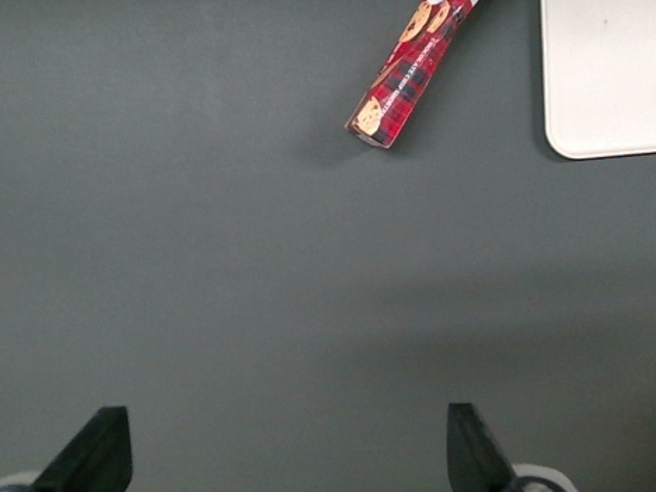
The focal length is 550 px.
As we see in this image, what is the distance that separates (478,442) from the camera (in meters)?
0.123

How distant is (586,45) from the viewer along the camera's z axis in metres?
0.548

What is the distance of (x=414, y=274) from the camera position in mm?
594

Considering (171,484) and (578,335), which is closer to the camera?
(578,335)

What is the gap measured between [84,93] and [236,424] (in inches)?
15.80

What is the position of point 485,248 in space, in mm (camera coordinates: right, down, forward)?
(170, 3, 587)

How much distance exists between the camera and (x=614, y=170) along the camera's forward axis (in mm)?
570

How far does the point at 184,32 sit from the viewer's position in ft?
1.832

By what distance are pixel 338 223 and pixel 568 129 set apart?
0.258 meters

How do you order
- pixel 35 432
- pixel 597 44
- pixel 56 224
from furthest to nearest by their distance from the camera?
1. pixel 35 432
2. pixel 56 224
3. pixel 597 44

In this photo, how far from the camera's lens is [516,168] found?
0.572 metres

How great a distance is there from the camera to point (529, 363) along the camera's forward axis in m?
0.607

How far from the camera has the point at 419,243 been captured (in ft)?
1.928

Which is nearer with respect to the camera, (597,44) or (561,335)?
(597,44)

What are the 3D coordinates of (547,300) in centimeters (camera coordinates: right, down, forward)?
(23.9, 5.9, 59.5)

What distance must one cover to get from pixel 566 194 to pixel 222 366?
421 millimetres

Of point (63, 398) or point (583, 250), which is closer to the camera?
point (583, 250)

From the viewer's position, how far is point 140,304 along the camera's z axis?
1.990 feet

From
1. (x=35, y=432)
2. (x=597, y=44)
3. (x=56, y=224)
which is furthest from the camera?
(x=35, y=432)

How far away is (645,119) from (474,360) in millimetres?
311

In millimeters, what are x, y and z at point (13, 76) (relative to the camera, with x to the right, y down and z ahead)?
(-335, -181, 569)

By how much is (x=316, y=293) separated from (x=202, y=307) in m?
0.128

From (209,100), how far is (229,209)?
0.385 feet
